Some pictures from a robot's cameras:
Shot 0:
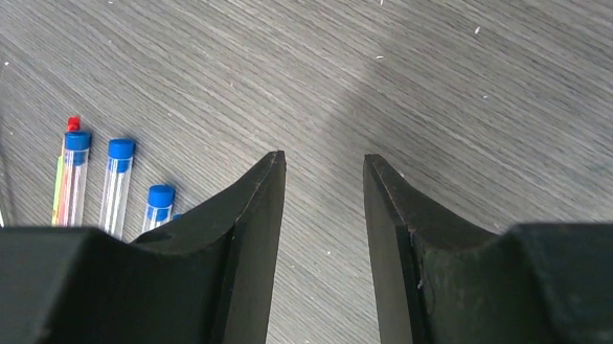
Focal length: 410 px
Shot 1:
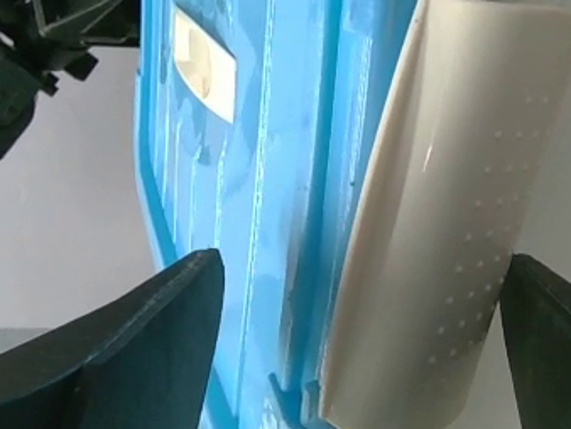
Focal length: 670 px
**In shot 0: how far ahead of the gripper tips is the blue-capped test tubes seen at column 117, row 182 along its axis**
3.6 centimetres

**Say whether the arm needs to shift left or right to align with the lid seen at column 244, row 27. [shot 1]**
left

